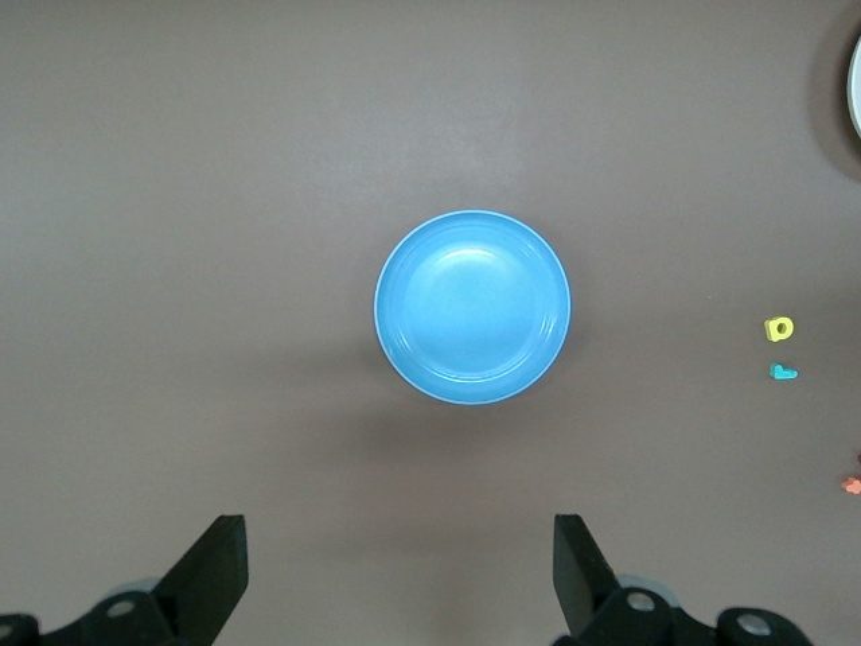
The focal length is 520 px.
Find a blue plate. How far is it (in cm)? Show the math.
Pixel: (471, 307)
Edges: (374, 307), (571, 307)
Apparent size = 571 - 374 = 197 px
Physical size: about 19.7 cm
Depth = focal length * physical size / apparent size = 520 * 19.7 / 197 = 52.0 cm
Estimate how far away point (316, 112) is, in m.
0.51
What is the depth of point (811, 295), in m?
0.55
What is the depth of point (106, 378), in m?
0.56
